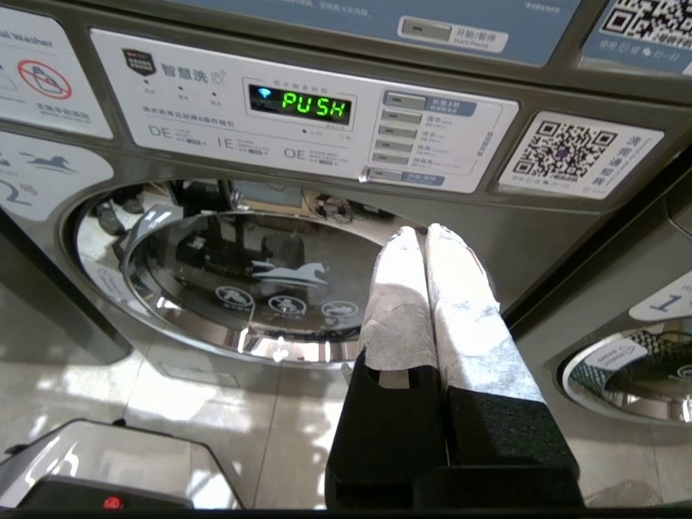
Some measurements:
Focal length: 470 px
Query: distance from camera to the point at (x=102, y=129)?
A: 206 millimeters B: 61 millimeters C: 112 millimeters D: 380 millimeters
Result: D
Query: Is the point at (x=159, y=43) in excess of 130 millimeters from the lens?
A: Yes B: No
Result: A
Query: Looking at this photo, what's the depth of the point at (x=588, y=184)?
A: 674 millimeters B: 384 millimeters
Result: B
